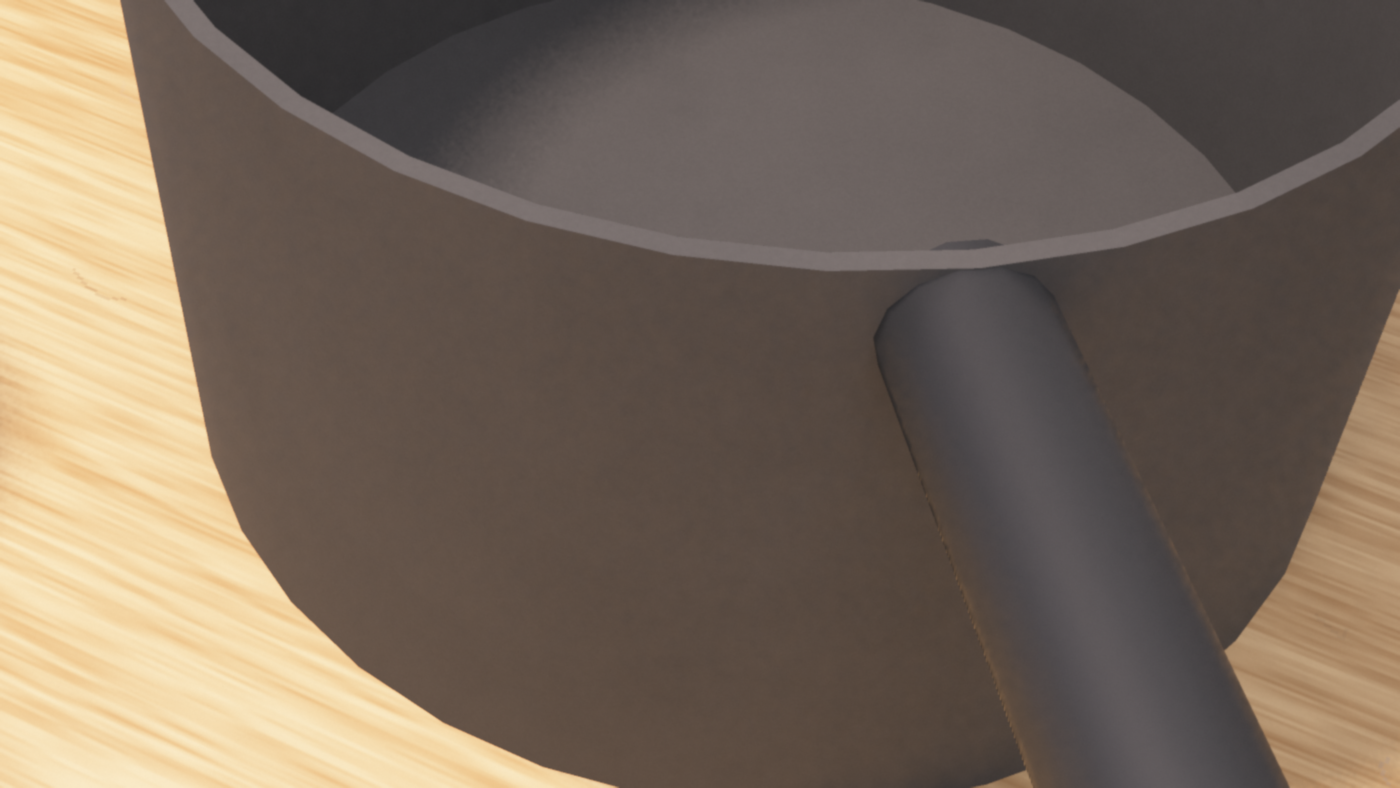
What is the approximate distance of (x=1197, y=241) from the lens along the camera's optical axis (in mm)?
289

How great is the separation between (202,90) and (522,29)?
0.175 m

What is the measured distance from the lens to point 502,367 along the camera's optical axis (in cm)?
30.4

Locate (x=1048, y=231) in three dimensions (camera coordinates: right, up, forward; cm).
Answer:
(6.3, 2.9, 44.6)

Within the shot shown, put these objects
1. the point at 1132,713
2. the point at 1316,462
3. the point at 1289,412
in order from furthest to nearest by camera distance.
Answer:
the point at 1316,462 → the point at 1289,412 → the point at 1132,713

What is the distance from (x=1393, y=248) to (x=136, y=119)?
0.239 metres

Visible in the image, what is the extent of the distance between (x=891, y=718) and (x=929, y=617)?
0.024 m

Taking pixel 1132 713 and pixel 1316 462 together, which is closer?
pixel 1132 713

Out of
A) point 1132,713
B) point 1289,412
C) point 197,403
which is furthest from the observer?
point 197,403

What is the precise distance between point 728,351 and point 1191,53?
0.633ft

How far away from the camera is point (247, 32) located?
420mm

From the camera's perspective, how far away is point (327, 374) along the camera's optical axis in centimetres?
32.8

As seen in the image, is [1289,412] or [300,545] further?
[300,545]

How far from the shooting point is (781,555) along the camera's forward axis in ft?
1.049

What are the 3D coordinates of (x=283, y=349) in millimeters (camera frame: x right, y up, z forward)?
(-56, 6, 334)

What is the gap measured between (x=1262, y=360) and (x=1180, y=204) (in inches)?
5.42

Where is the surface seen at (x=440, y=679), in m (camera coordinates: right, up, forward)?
(-0.038, -0.042, 0.365)

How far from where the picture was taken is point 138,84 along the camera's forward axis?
1.134 ft

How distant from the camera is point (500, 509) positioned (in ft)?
1.071

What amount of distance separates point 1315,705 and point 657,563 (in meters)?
0.120

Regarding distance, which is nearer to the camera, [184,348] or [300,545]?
[300,545]

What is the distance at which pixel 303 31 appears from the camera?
44.0cm

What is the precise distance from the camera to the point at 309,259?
0.312m
